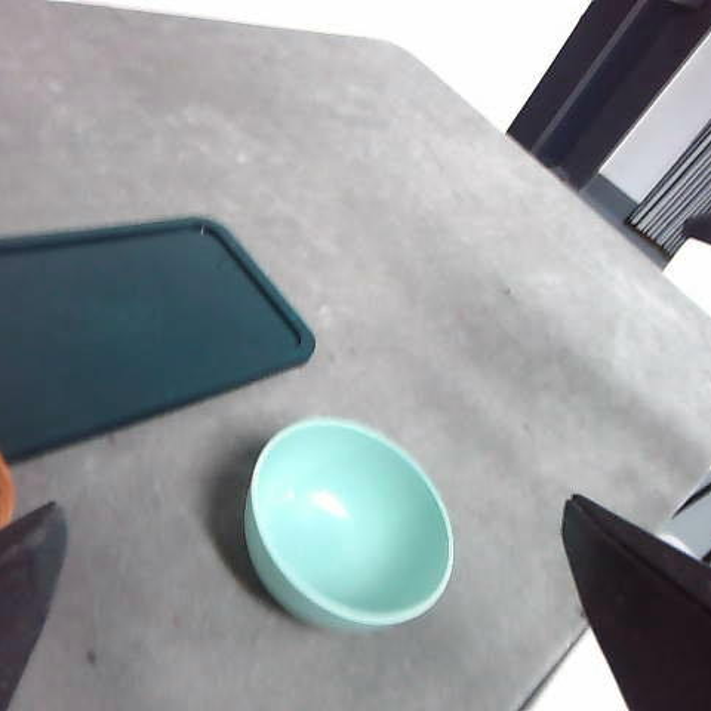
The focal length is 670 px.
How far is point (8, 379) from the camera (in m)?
0.383
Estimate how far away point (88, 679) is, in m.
0.304
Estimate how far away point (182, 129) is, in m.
0.649
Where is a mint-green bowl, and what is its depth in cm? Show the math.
Pixel: (350, 522)
Edges: (348, 421), (348, 628)
Apparent size = 628 - 421 = 207 px
Real size ≈ 11.9 cm
Depth = focal length × real size / apparent size = 670 × 11.9 / 207 = 38.5 cm
